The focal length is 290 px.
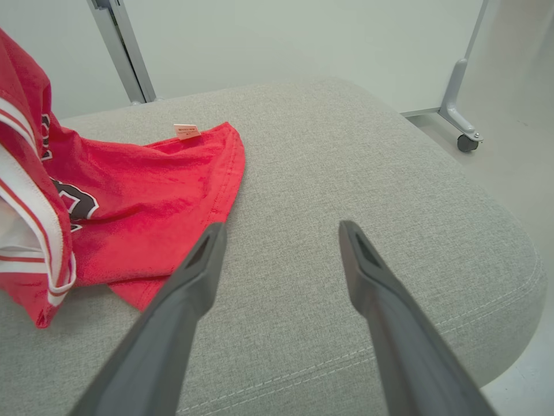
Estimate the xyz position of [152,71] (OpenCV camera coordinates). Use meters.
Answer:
(-0.342, -0.372, 0.760)

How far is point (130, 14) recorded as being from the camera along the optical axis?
66.1cm

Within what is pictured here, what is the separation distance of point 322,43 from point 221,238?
0.875m

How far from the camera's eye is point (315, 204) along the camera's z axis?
29.0 centimetres

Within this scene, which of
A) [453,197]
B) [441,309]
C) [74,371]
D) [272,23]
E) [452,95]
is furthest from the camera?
[452,95]

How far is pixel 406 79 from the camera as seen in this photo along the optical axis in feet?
3.119

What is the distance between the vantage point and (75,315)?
0.221 meters

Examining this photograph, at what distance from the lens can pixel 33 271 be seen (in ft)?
0.651

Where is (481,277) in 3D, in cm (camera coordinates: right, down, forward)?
(18.0, 6.1, 24.9)

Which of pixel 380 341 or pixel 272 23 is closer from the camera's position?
pixel 380 341

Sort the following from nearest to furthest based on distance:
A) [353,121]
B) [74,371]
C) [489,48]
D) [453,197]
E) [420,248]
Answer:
[74,371], [420,248], [453,197], [353,121], [489,48]

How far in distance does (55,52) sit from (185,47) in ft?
1.041

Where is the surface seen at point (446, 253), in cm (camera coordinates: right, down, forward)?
(15.4, 4.1, 25.7)

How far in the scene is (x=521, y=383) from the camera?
20.47 inches

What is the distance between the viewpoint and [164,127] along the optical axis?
40.1cm

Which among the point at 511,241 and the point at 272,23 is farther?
the point at 272,23

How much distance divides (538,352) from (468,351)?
511mm

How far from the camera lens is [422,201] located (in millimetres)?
295

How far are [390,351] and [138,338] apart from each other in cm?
5.7

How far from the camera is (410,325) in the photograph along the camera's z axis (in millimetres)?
67

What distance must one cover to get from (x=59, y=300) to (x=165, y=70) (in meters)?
0.741

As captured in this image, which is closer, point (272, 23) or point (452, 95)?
point (272, 23)

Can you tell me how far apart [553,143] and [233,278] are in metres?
1.353
